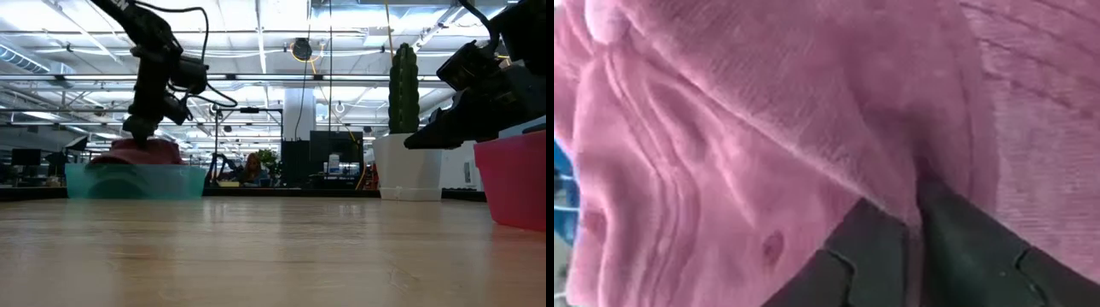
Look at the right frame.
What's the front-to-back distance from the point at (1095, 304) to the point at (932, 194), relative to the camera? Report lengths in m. The gap is 0.036 metres.
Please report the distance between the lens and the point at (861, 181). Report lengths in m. The point at (861, 181) sits about 0.106 metres away.
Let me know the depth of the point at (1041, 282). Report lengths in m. Estimated at 0.066 metres.
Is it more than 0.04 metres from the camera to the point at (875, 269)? Yes.
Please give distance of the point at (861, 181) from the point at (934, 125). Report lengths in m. Just about 0.020 metres.
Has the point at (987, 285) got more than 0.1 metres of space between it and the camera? No.
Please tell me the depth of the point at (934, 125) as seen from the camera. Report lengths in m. It's roughly 0.114 metres from the lens.
